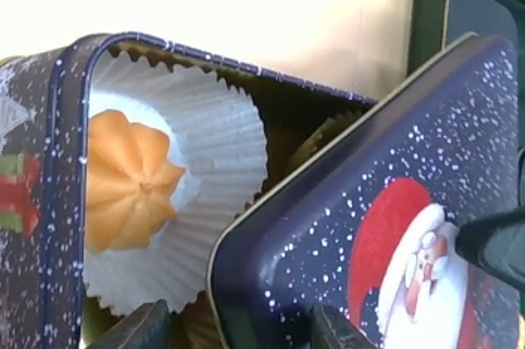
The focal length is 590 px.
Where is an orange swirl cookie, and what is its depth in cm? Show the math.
Location: (131, 181)
Edges: (132, 248), (137, 124)
Apparent span = √((137 - 132)² + (248 - 124)²) = 124 px
True span ≈ 3.2 cm
Distance from the camera = focal length · true span / apparent span = 590 · 3.2 / 124 = 15.2 cm
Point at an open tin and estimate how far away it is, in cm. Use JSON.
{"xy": [18, 228], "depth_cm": 12.0}
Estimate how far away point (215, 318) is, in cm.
13.9
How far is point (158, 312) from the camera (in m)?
0.141
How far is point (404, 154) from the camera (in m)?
0.173
